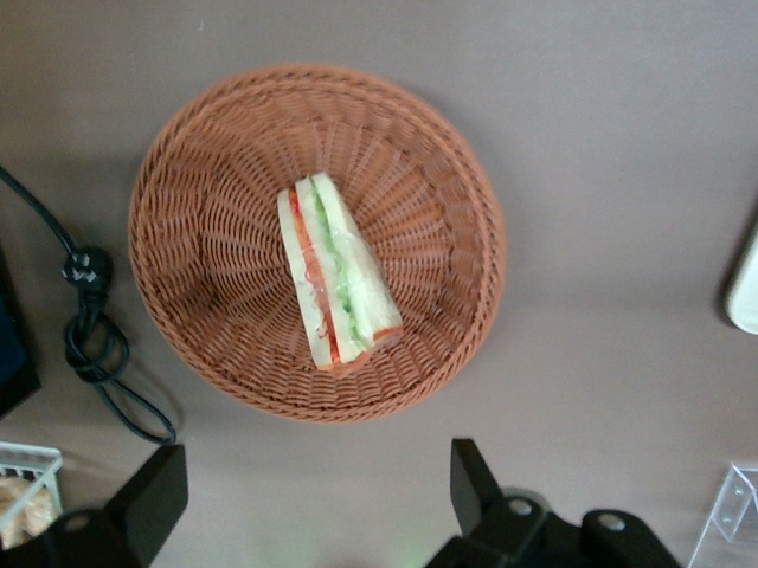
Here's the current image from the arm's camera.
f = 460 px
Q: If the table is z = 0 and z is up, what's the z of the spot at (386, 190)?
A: Its height is 0.016 m.
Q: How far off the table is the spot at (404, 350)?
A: It's 0.025 m up.
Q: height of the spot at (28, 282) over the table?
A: Its height is 0.000 m.
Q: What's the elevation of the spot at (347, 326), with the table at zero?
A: Its height is 0.122 m.
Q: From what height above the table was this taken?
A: It's 0.389 m up.
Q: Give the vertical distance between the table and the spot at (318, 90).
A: It's 0.051 m up.
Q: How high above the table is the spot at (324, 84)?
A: Its height is 0.057 m.
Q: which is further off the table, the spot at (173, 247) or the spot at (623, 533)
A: It's the spot at (623, 533).
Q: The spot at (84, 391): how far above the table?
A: It's 0.000 m up.
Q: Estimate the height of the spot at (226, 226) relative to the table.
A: It's 0.016 m up.
